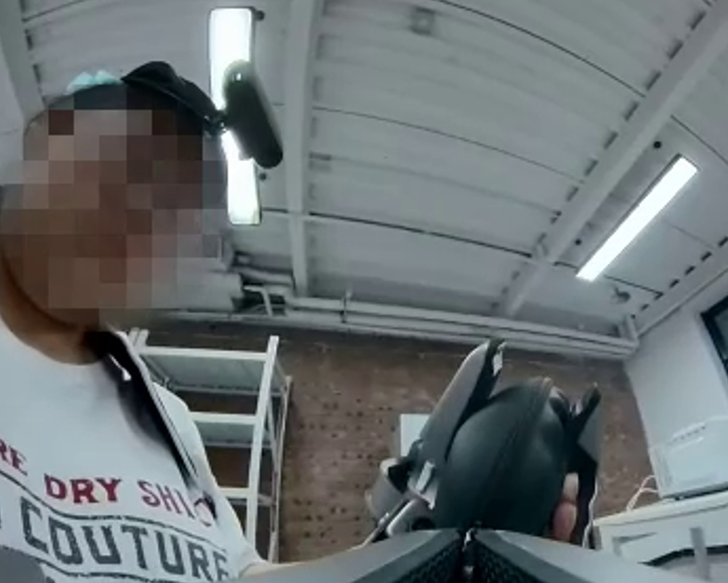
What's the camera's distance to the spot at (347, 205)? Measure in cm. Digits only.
249.7
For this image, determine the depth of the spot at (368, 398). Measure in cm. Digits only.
259.9
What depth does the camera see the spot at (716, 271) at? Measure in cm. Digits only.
186.6
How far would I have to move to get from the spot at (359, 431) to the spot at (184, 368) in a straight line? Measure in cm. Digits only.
138.4
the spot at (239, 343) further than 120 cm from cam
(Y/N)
Y
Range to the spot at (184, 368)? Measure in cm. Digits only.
229.1
